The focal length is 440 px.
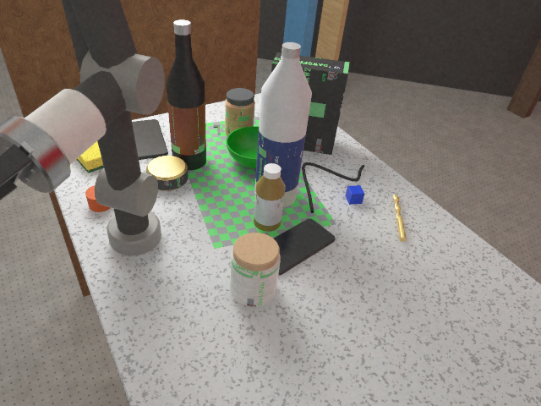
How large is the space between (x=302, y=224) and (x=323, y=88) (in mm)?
310

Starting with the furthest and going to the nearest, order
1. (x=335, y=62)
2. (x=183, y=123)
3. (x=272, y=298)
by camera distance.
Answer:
(x=335, y=62) > (x=183, y=123) > (x=272, y=298)

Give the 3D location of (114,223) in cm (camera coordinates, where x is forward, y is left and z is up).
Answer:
(76.9, 27.7, -3.7)

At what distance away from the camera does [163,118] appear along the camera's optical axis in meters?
1.12

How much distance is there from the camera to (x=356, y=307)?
2.347 ft

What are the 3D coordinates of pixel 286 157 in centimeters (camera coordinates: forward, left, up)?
(81.1, -2.9, 8.3)

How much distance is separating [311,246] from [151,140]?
476mm

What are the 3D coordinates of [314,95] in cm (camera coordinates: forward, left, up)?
(96.4, -9.6, 23.3)

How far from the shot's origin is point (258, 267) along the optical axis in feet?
2.09

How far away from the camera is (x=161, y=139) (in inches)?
40.78

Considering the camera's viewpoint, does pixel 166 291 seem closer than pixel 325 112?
Yes

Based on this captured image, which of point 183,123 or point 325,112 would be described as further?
point 325,112

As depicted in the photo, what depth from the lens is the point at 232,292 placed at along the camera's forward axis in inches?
27.50

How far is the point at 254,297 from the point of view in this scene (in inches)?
26.67

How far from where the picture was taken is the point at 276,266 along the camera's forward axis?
661 millimetres

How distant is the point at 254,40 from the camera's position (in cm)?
139.7

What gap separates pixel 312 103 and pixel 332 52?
6.289 ft

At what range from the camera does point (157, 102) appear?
57.0 centimetres

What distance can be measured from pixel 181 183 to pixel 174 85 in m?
0.20

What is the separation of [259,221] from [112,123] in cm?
32.9

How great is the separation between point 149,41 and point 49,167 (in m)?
0.89

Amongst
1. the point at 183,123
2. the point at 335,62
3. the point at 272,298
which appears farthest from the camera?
the point at 335,62
